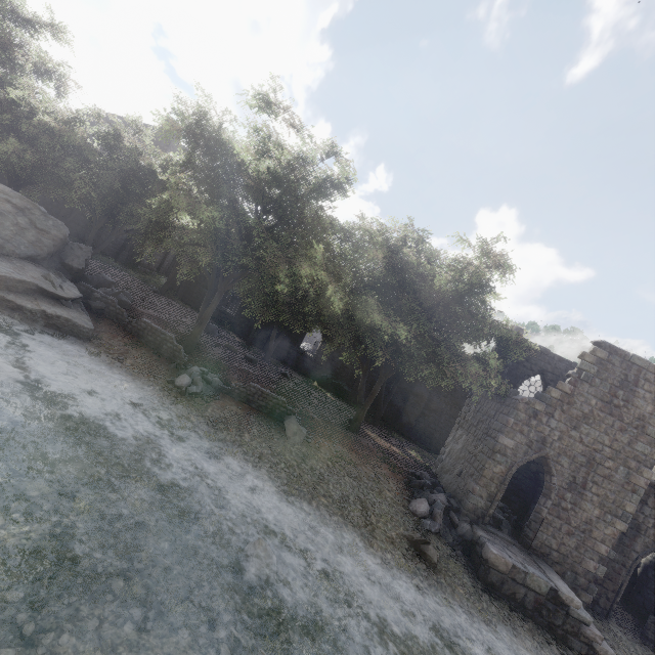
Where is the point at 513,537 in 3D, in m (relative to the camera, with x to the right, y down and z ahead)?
(8.53, 9.66, 15.05)

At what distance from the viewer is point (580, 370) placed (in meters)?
14.5

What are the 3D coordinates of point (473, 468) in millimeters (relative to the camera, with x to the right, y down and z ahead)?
(6923, 6680, 15547)

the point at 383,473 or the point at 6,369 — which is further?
the point at 383,473

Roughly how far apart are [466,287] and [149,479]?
45.2 ft

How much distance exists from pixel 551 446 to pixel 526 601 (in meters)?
5.92

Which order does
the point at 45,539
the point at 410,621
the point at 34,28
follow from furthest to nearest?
1. the point at 34,28
2. the point at 410,621
3. the point at 45,539

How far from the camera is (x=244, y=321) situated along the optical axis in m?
30.1

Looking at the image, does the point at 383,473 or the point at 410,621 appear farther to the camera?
the point at 383,473

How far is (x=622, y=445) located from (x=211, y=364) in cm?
1880

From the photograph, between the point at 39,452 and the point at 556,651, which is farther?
the point at 556,651

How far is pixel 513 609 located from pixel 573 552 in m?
4.43

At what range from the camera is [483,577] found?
12109mm

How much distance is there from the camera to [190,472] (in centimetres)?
961

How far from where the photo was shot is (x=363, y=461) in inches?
604

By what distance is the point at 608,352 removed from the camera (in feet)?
47.6

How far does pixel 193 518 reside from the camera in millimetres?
8312

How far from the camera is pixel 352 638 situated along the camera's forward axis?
25.1 ft

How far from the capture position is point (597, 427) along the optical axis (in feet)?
46.8

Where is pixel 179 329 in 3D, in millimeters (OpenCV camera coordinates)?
(-8206, 85, 18172)

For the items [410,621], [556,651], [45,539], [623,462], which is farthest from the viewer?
[623,462]

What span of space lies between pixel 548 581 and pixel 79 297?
21058 mm

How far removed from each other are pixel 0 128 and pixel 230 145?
1265 cm
